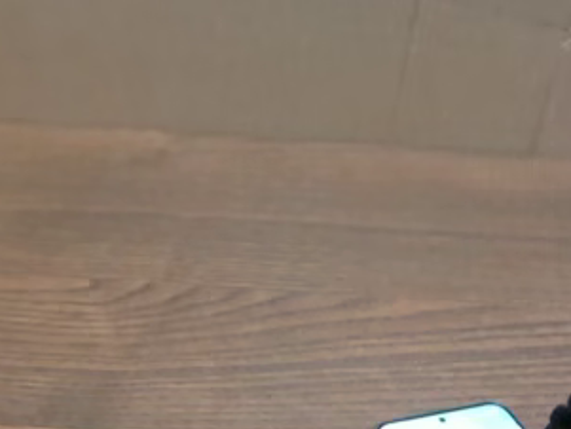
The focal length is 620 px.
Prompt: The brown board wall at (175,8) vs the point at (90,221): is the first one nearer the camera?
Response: No.

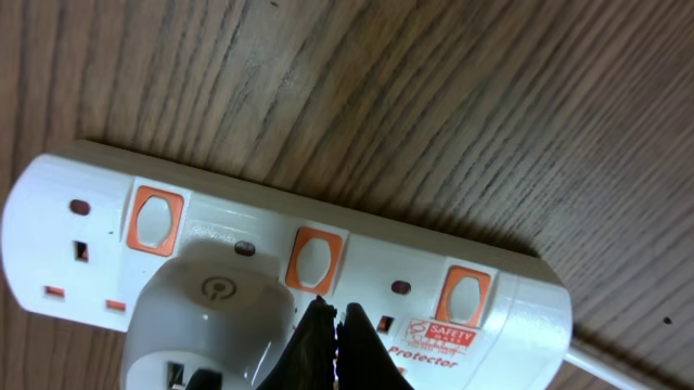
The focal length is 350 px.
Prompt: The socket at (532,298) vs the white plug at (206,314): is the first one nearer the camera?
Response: No.

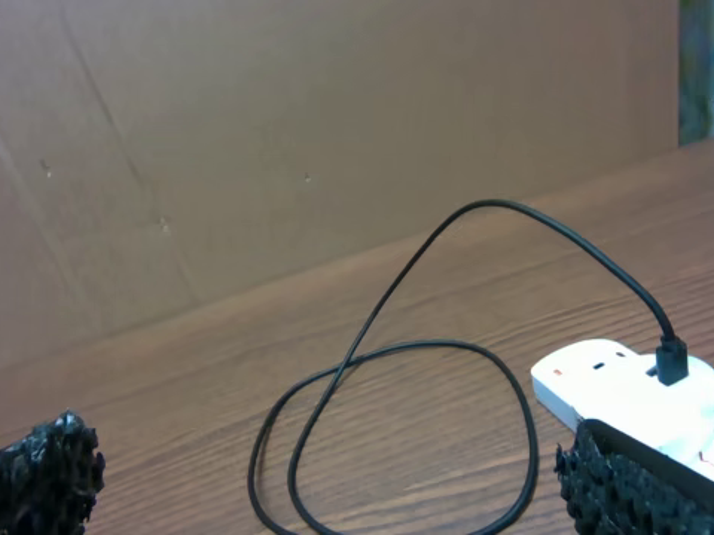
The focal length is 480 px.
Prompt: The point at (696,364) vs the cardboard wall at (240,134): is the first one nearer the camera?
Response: Yes.

